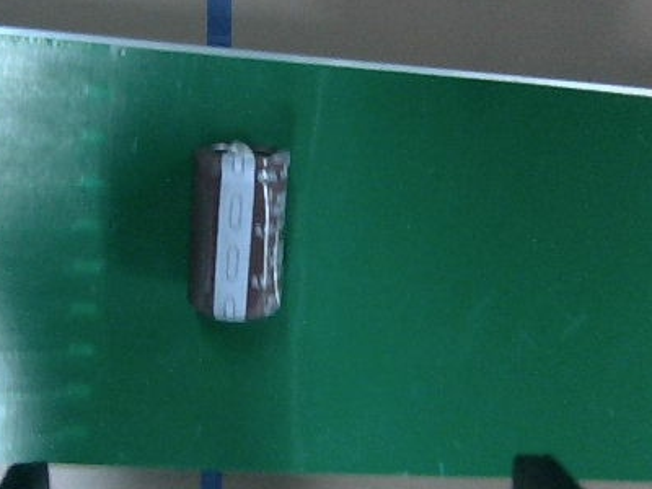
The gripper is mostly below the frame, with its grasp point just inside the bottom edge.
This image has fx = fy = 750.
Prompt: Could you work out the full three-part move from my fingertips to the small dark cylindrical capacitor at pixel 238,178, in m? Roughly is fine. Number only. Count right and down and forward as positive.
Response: [-0.01, -0.06, 0.07]

